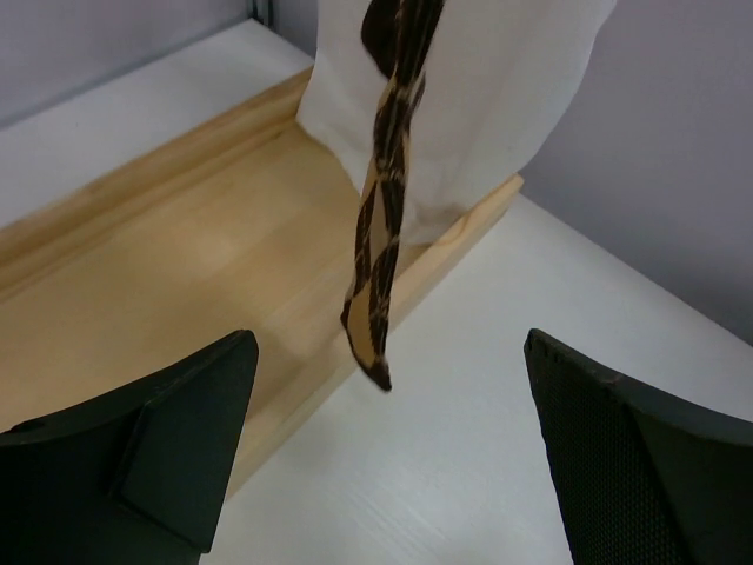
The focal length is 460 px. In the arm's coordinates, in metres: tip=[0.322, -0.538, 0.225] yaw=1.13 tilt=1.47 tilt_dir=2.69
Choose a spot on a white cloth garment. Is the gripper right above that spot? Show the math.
White cloth garment: at (508, 59)
Where the gripper would land: (339, 474)
Gap right in the picture ≈ 0.074 m
Gap up in the picture ≈ 0.197 m
Picture right, in the arm's axes = (cos(yaw), sin(yaw)) = (cos(1.13), sin(1.13)) = (0.427, 0.904)
Picture up, in the arm's axes = (-sin(yaw), cos(yaw)) = (-0.904, 0.427)
Move = gap right * picture right + gap up * picture up = 0.074 * (0.427, 0.904) + 0.197 * (-0.904, 0.427) = (-0.146, 0.151) m
Target = tip + move = (0.322, -0.538) + (-0.146, 0.151) = (0.176, -0.387) m
Length of the move = sqrt((-0.146)^2 + 0.151^2) = 0.210 m
Lined up (within 0.02 m)? 0.210 >= 0.02, so no
